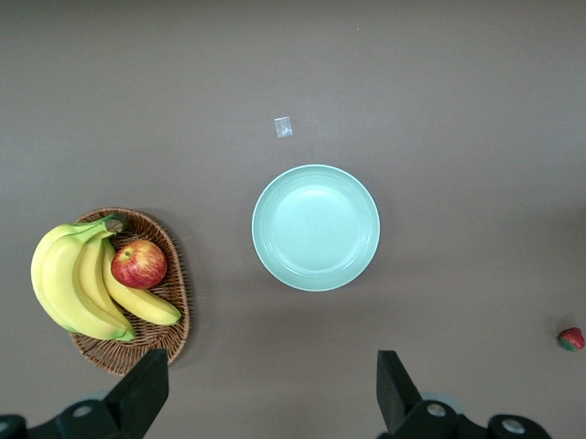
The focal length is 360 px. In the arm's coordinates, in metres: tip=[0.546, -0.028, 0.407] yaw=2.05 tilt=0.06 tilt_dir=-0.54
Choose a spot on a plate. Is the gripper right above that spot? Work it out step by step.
Plate: pixel (316, 223)
Where the gripper would land: (303, 231)
Error right in the picture ≈ 0.021 m
Error up in the picture ≈ 0.013 m
Picture right, in the arm's axes = (cos(yaw), sin(yaw)) = (cos(2.05), sin(2.05)) = (-0.461, 0.887)
Picture up, in the arm's axes = (-sin(yaw), cos(yaw)) = (-0.887, -0.461)
Move = error right × picture right + error up × picture up = 0.021 × (-0.461, 0.887) + 0.013 × (-0.887, -0.461) = (-0.021, 0.013) m
New position = tip + move = (0.546, -0.028) + (-0.021, 0.013) = (0.525, -0.015) m
Distance to move = √((-0.021)² + 0.013²) = 0.025 m
Lined up (within 0.02 m)? 0.025 ≥ 0.02, so no
